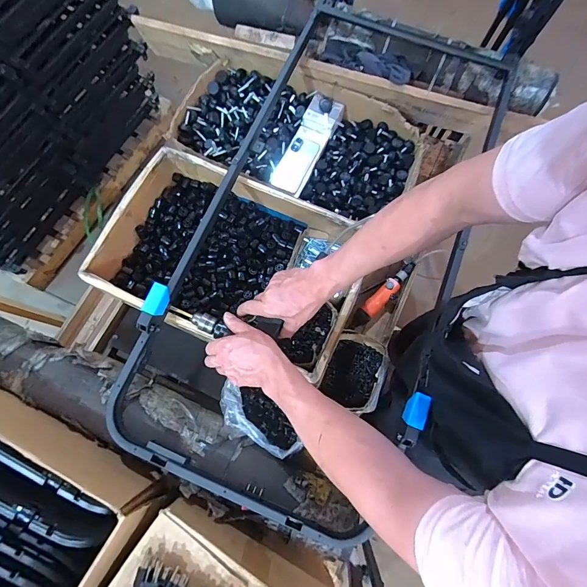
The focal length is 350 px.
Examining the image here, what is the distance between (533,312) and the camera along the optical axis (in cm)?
31.8

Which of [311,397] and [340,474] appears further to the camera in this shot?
[311,397]

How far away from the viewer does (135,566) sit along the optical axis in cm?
51.0

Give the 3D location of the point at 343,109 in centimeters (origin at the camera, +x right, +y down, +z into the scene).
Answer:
(12.6, -46.9, 87.9)

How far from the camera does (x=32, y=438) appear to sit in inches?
21.65

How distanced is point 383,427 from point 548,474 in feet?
1.591

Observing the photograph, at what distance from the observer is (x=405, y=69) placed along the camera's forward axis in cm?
84.2

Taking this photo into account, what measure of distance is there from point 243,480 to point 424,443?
12.35 inches

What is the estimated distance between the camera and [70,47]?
1.606m

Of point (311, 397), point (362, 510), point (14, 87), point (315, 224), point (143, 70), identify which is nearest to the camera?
point (362, 510)

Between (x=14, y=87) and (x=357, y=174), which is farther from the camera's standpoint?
(x=14, y=87)

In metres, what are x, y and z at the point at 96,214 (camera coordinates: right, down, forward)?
(-0.899, -0.363, 1.575)

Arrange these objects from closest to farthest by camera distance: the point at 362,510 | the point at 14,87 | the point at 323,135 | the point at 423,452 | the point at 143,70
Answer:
the point at 362,510
the point at 423,452
the point at 323,135
the point at 14,87
the point at 143,70

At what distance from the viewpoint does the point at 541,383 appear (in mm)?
290

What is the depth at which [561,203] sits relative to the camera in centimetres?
32.2

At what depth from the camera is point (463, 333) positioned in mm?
422

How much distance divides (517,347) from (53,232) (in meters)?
1.796

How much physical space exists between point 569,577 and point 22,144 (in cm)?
190.2

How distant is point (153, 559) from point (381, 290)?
0.689 meters

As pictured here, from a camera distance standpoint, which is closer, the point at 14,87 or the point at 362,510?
the point at 362,510

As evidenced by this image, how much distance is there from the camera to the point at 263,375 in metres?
0.540

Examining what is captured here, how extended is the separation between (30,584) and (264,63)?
1.116 metres

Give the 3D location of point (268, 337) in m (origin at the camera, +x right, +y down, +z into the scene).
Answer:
(-0.041, 0.072, 0.571)
